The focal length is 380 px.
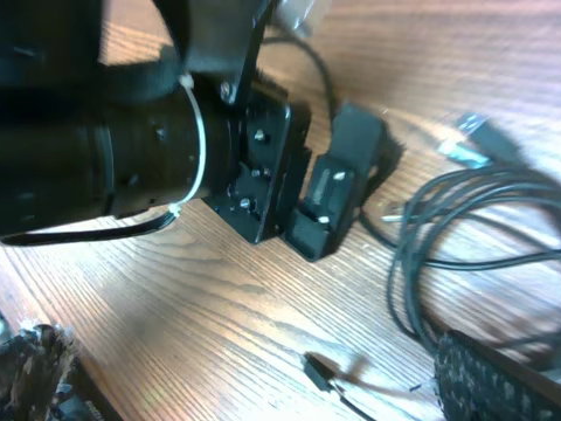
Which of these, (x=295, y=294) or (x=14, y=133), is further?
(x=295, y=294)

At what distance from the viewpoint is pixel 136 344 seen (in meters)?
0.38

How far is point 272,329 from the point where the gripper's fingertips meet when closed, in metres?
0.21

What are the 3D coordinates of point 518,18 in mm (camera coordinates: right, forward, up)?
(141, 234, 114)

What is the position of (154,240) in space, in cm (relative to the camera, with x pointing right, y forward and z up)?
(-12.6, 37.3, -3.0)

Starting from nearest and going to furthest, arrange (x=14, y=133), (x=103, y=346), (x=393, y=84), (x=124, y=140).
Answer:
(x=14, y=133)
(x=124, y=140)
(x=393, y=84)
(x=103, y=346)

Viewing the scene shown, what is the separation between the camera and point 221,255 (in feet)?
1.08

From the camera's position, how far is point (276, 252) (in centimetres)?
30.4

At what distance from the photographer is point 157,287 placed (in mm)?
368

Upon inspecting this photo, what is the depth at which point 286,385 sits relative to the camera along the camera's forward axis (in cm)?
29.0

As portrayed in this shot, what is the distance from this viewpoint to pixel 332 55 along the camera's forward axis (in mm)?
291

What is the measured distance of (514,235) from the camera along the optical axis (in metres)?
0.23

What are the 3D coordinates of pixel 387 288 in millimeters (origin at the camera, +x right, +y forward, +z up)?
(71, 259, -52)

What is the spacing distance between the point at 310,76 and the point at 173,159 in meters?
0.19

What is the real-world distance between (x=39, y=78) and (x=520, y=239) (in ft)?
0.80

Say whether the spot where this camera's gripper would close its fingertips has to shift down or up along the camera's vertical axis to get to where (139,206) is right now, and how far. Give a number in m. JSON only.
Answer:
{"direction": "up", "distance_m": 0.036}

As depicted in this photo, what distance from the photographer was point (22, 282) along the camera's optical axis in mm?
501

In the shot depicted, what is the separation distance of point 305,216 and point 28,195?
10.8 cm

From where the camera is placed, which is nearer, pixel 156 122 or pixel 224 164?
pixel 156 122

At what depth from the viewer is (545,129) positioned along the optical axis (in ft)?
0.73

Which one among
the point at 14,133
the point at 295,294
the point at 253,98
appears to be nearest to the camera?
the point at 14,133

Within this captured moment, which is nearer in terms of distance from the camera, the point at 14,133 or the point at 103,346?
the point at 14,133

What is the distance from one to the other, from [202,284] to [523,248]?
241 mm

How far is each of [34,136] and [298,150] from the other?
0.307 feet

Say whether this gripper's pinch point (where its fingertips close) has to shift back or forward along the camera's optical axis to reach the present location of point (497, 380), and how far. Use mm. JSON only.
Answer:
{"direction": "back", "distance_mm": 17}

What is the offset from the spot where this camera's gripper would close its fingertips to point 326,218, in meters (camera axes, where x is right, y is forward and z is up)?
(0.027, 0.072, 0.031)

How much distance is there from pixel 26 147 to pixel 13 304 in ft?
1.73
